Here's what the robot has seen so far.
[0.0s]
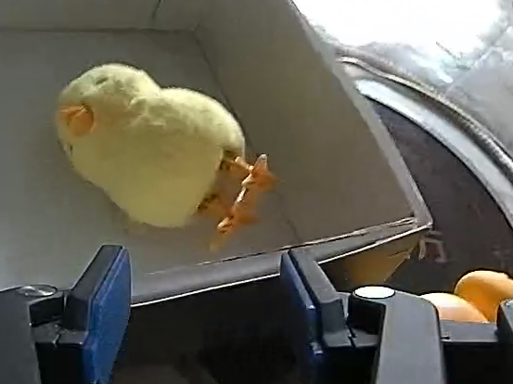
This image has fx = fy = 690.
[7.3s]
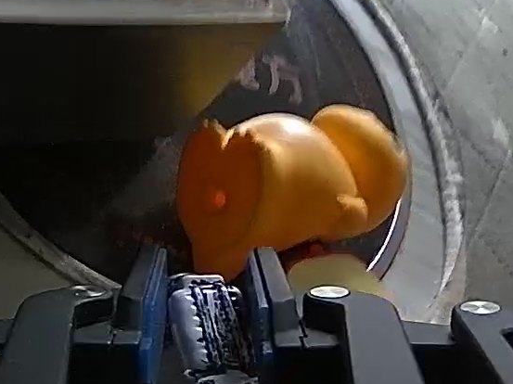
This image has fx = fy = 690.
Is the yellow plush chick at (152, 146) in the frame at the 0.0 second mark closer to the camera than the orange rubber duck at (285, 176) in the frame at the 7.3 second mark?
No.
